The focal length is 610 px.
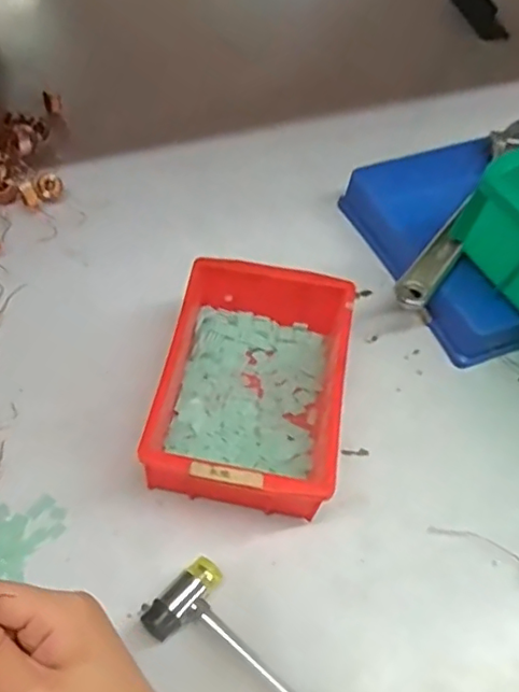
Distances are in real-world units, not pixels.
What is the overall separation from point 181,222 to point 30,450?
0.998 ft

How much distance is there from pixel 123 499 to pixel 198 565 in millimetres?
82

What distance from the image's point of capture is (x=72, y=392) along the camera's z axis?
1.674ft

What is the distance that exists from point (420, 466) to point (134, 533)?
0.757ft

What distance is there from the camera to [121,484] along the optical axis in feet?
1.474

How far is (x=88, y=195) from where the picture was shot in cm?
64.1

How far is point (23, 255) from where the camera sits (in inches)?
22.61

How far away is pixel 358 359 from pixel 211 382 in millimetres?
132

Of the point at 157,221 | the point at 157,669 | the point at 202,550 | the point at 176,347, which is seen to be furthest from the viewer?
the point at 157,221

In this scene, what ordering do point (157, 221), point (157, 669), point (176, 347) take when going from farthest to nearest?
point (157, 221) > point (176, 347) > point (157, 669)

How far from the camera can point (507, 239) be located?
0.523 m

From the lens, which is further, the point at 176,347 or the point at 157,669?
the point at 176,347

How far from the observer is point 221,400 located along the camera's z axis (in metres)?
0.499

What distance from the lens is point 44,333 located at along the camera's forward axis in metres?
0.539

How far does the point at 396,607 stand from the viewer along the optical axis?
1.358ft

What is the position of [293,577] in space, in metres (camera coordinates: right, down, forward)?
(0.023, 0.161, 0.411)

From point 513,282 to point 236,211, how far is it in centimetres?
28.2

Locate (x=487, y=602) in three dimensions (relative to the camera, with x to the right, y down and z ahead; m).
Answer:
(0.157, 0.181, 0.430)

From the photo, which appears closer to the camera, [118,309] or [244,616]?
[244,616]

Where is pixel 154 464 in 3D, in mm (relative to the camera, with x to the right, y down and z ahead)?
(-73, 82, 406)

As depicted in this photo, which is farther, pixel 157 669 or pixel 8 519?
pixel 8 519

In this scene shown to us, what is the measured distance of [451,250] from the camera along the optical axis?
1.894ft
